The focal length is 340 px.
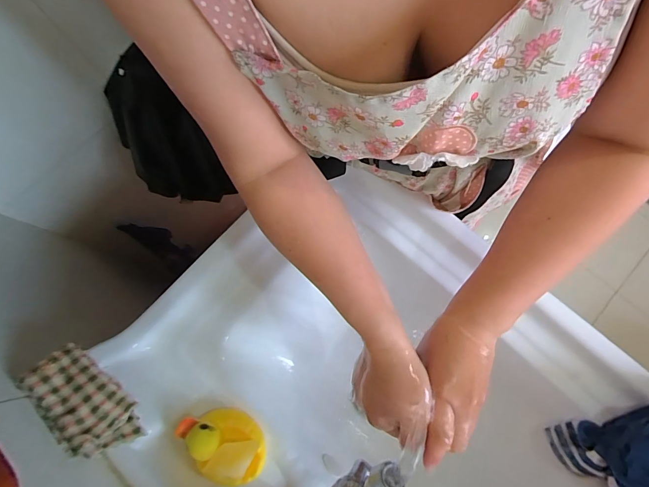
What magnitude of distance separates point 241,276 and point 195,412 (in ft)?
0.59

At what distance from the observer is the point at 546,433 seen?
0.44 m

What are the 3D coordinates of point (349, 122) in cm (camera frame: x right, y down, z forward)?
(1.8, -8.4, 23.6)

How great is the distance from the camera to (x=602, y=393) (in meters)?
0.41

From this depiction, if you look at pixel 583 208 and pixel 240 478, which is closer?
pixel 583 208

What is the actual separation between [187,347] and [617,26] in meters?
0.50

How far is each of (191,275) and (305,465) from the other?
0.932 ft

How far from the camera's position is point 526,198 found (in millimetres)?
304

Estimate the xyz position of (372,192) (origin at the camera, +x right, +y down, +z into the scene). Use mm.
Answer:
(68, -70, 472)

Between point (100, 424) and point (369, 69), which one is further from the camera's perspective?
point (100, 424)

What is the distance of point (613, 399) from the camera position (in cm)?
40.5

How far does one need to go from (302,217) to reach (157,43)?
0.528 feet

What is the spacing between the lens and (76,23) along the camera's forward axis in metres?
0.48

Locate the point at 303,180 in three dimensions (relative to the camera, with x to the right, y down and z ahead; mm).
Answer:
(-19, -57, 310)

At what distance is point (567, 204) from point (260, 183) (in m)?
0.26

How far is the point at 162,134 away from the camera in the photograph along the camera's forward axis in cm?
60.1

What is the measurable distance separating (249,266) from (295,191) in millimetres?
196

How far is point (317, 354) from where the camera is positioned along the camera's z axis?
55.5cm

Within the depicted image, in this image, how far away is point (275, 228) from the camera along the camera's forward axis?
1.013 ft

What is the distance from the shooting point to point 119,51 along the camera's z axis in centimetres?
56.1

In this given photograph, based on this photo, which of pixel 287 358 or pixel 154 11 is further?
pixel 287 358

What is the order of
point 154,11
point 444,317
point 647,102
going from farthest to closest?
point 444,317 → point 647,102 → point 154,11

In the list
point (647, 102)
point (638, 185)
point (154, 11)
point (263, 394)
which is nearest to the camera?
point (154, 11)
